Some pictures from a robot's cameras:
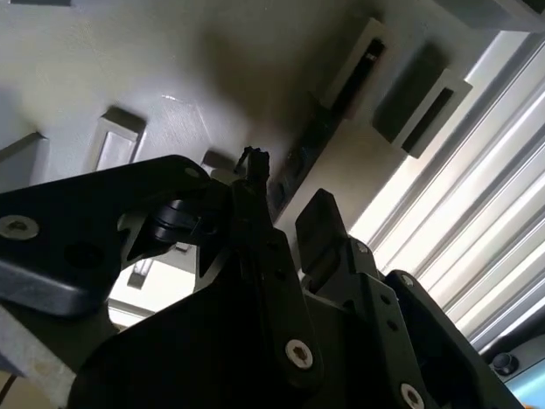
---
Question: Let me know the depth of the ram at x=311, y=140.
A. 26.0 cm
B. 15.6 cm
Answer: B. 15.6 cm

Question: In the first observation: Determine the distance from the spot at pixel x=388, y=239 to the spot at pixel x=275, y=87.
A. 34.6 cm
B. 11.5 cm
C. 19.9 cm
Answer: B. 11.5 cm

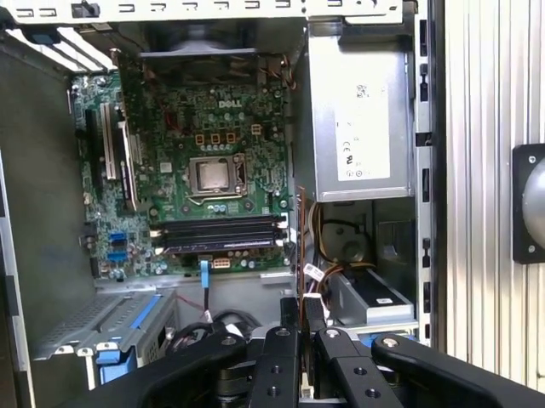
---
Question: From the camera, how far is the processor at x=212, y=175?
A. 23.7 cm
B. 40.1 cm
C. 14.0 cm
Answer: B. 40.1 cm

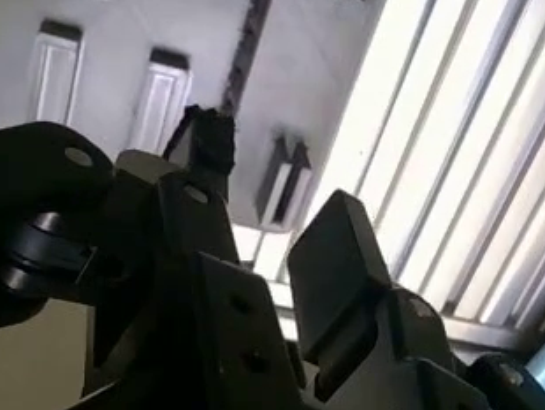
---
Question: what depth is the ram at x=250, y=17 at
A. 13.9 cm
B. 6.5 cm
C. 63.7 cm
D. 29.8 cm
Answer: D. 29.8 cm

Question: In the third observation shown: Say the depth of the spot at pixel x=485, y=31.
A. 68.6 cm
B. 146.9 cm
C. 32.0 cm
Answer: C. 32.0 cm

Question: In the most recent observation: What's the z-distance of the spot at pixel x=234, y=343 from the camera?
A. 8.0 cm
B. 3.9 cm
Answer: A. 8.0 cm

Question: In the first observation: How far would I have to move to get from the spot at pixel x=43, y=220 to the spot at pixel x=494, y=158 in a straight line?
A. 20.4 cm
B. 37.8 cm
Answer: A. 20.4 cm

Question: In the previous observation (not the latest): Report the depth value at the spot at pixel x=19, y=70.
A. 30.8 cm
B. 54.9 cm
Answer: A. 30.8 cm

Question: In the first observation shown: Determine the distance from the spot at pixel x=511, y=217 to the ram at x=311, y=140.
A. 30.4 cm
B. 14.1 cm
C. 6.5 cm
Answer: B. 14.1 cm

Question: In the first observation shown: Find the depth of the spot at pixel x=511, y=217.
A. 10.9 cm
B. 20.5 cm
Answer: B. 20.5 cm

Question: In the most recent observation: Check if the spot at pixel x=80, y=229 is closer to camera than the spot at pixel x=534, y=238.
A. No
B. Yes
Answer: B. Yes

